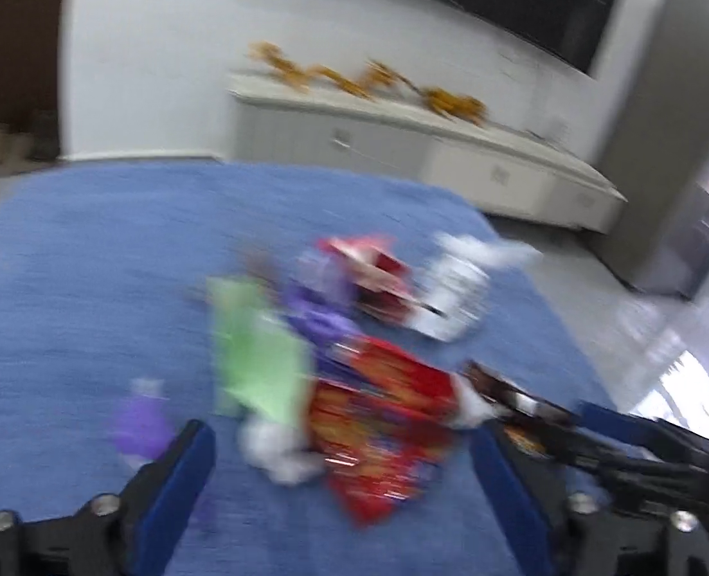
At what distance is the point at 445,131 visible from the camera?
46.99 inches

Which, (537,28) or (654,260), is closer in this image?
(537,28)

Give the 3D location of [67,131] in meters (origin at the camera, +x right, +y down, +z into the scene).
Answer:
(-1.014, -0.585, 1.059)

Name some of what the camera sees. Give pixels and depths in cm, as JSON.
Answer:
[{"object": "red snack bag", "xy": [382, 436], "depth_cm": 19.9}, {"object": "white scrap", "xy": [279, 452], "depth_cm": 18.4}]

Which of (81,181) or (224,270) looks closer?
(224,270)

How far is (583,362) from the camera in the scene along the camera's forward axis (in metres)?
0.323

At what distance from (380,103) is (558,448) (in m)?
1.193

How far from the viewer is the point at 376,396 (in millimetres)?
201

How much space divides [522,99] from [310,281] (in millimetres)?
1661

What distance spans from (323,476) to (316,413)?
35 millimetres

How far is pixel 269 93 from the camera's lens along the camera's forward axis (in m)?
0.972

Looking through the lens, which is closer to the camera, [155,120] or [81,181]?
[81,181]

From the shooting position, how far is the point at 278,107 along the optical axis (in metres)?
0.991

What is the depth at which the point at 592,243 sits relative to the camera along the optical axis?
187.2cm

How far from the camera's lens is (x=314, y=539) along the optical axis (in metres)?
0.165

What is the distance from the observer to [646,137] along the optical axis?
1488mm

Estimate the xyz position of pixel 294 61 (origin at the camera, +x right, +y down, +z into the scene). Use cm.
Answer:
(-19.8, -77.2, 117.1)

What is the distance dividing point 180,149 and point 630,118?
2.124 meters
